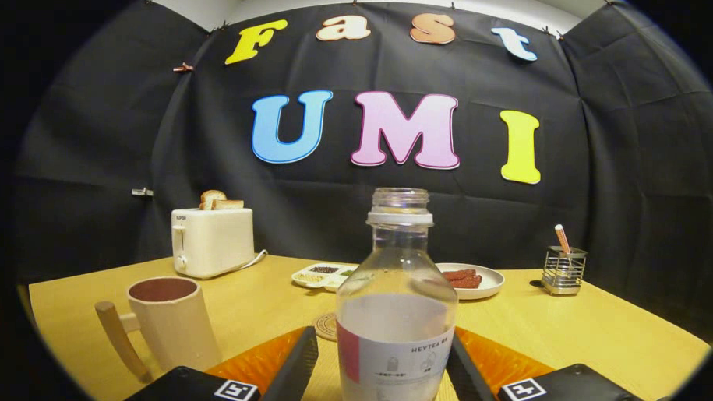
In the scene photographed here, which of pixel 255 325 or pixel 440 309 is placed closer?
pixel 440 309

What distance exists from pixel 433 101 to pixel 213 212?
29.92 inches

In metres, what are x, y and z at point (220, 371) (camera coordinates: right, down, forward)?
(-0.066, 0.085, 0.077)

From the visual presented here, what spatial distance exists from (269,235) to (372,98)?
2.113 ft

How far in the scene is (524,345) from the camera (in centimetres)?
21.2

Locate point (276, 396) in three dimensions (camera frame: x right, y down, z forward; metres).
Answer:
(-0.034, 0.082, 0.064)

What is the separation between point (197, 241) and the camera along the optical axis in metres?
0.475

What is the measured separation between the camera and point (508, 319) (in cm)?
29.2

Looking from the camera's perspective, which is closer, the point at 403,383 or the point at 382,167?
the point at 403,383

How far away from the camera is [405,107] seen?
799mm

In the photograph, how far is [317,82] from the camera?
86.5cm

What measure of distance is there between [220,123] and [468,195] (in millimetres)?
1010

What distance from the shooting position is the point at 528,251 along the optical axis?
68.5 cm

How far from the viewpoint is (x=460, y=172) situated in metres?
0.749

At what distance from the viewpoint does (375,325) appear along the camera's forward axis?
97 mm

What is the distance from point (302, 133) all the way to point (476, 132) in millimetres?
584

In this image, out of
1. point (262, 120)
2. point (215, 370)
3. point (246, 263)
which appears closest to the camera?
point (215, 370)
